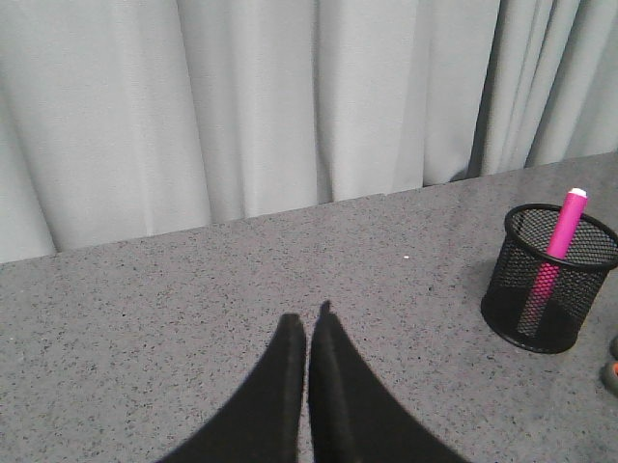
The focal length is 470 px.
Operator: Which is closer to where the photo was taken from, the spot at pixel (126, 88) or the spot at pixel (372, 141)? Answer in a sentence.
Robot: The spot at pixel (126, 88) is the nearer one.
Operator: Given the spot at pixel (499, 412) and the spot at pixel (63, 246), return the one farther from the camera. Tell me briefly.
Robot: Farther: the spot at pixel (63, 246)
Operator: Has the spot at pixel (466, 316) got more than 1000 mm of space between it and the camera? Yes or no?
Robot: No.
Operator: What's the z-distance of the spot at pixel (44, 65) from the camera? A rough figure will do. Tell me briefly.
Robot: 425 mm from the camera.
